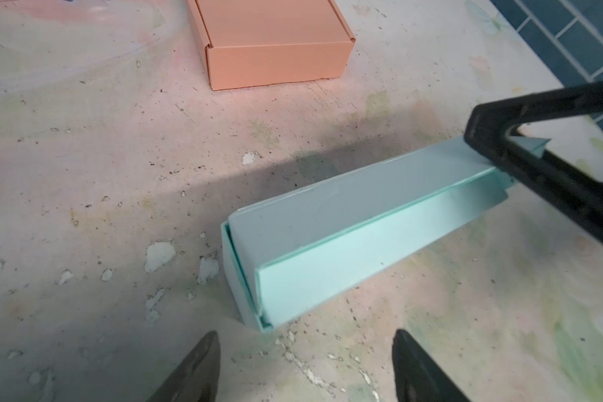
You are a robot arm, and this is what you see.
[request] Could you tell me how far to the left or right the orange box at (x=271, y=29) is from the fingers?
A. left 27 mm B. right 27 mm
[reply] A.
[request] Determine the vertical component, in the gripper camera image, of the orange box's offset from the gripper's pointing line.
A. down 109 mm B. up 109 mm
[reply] B.
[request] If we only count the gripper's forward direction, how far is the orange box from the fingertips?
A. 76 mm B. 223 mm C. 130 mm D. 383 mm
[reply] B.
